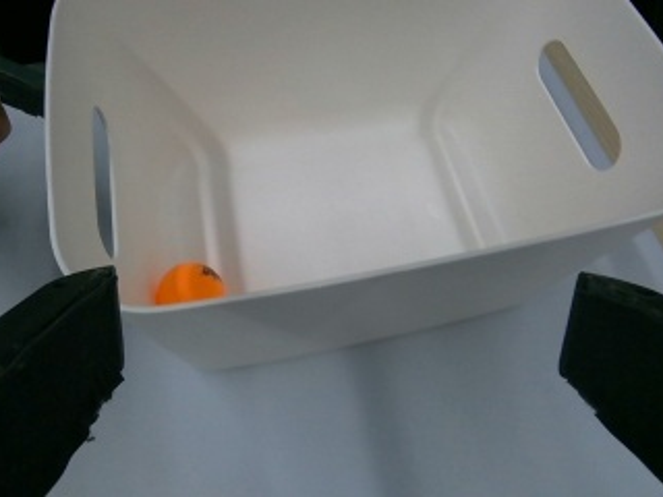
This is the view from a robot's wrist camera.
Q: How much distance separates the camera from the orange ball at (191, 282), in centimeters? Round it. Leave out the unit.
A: 24
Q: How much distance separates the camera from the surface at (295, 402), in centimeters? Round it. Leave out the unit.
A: 28
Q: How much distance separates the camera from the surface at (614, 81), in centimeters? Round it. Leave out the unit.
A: 24
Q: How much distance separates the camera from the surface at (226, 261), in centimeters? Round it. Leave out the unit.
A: 31
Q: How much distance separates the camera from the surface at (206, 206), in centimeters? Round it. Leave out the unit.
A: 32
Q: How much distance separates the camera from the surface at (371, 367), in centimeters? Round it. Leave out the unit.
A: 29
